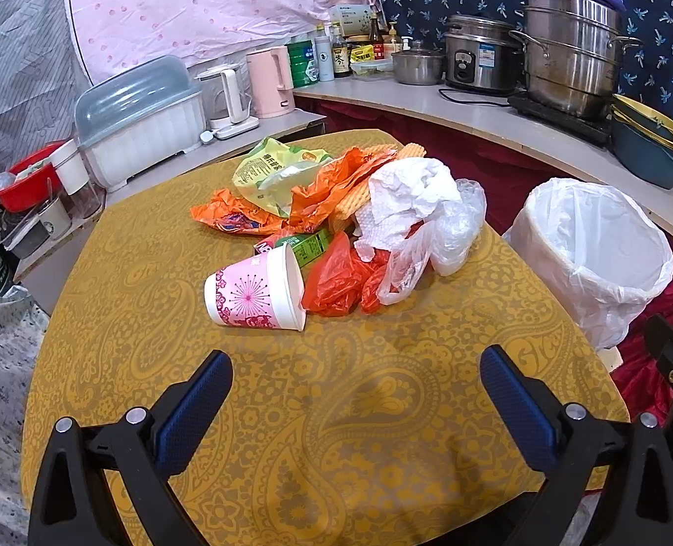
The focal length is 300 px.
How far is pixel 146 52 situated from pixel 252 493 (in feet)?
3.72

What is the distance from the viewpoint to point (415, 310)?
27.8cm

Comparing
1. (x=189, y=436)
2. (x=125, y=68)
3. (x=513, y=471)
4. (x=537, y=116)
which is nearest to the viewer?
(x=189, y=436)

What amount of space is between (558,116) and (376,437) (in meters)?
0.75

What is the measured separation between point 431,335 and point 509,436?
11.4 centimetres

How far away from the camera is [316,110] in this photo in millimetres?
961

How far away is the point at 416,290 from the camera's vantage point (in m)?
0.29

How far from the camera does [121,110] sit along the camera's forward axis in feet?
1.94

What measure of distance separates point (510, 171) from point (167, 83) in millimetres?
945

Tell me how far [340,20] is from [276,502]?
1.50 metres

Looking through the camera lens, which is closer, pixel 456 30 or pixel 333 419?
pixel 333 419

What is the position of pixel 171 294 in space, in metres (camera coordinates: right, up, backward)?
(-0.203, -0.029, -0.335)

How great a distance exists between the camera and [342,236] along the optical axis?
28.0 cm

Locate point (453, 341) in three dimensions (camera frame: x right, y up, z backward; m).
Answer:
(0.101, -0.061, -0.247)

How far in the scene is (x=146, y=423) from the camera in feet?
0.21

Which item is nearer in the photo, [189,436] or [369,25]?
[189,436]

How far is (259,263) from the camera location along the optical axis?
0.873 feet

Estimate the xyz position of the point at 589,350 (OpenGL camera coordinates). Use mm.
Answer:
(239, -78, -208)

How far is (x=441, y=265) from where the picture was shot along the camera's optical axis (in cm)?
24.1

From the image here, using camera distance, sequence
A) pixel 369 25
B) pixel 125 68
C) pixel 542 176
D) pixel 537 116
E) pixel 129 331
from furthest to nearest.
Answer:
pixel 369 25, pixel 125 68, pixel 537 116, pixel 542 176, pixel 129 331

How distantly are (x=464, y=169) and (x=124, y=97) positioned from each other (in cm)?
96.1

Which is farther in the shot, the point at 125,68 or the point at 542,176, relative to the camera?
the point at 125,68

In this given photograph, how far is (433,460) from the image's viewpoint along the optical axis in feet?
0.59
